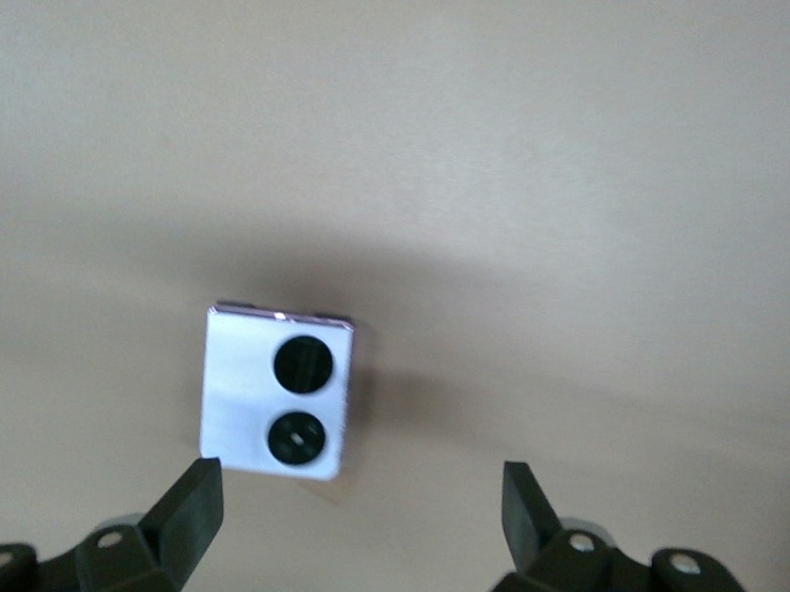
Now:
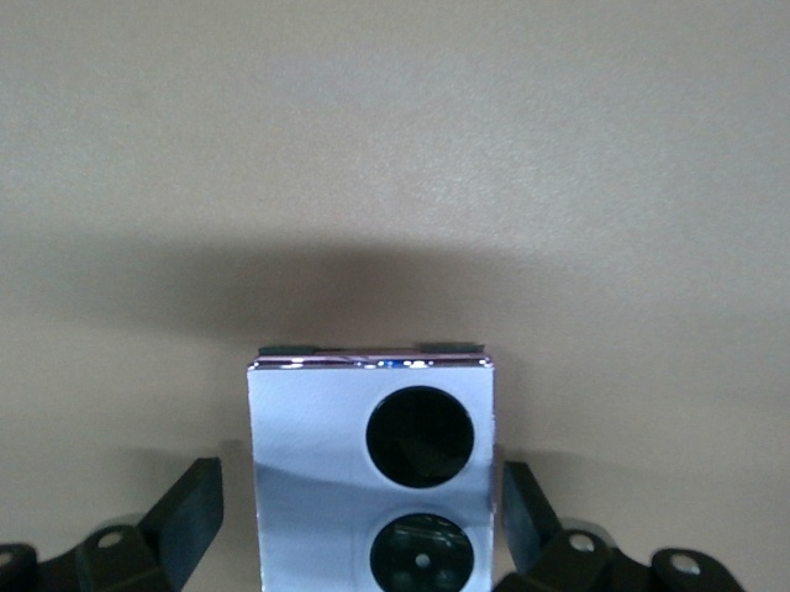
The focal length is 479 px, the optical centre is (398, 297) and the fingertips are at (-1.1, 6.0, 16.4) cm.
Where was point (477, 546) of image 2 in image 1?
[330, 436]
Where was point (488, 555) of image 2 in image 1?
[336, 442]
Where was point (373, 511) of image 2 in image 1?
[272, 407]
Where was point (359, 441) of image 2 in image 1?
[268, 362]
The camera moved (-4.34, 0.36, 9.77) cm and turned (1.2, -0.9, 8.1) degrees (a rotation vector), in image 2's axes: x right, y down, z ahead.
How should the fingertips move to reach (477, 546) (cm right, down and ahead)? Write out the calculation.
Match in image 1: (330, 436)
Lens distortion: small
Without the rotation = (330, 436) rotated by (-1.2, 0.9, -8.1) degrees = (358, 454)
Disparity in x = 358 − 477 = -119 px
Pixels from centre = 358 − 398 = -40 px
Depth = (focal length × move right − pixels from centre × move ahead) / disparity = (479 × (-4.34) − (-40) × 9.77) / (-119) = (-2078.86 − (-390.8)) / (-119) = -1688.06 / (-119) = 14.2 cm
Right of the camera = (x − centre x) × depth / focal length = (477 − 398) × 14.2 / 479 = 2.3 cm
Down from the camera = (y − centre y) × depth / focal length = (546 − 297) × 14.2 / 479 = 7.4 cm
From the fingertips = (right, down, depth) − fingertips = (2.3, 7.4, 14.2) − (-1.1, 6.0, 16.4) = (3.4, 1.4, -2.2) cm
Between the fingers? maybe
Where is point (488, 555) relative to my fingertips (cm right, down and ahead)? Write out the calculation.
Match in image 1: (336, 442)
Lens distortion: small
Without the rotation = (336, 442) rotated by (-1.2, 0.9, -8.1) degrees = (365, 460)
Disparity in x = 365 − 488 = -123 px
Pixels from centre = 365 − 398 = -33 px
Depth = (focal length × move right − pixels from centre × move ahead) / disparity = (479 × (-4.34) − (-33) × 9.77) / (-123) = (-2078.86 − (-322.41)) / (-123) = -1756.45 / (-123) = 14.3 cm
Right of the camera = (x − centre x) × depth / focal length = (488 − 398) × 14.3 / 479 = 2.7 cm
Down from the camera = (y − centre y) × depth / focal length = (555 − 297) × 14.3 / 479 = 7.7 cm
From the fingertips = (right, down, depth) − fingertips = (2.7, 7.7, 14.3) − (-1.1, 6.0, 16.4) = (3.8, 1.7, -2.1) cm
Between the fingers? maybe
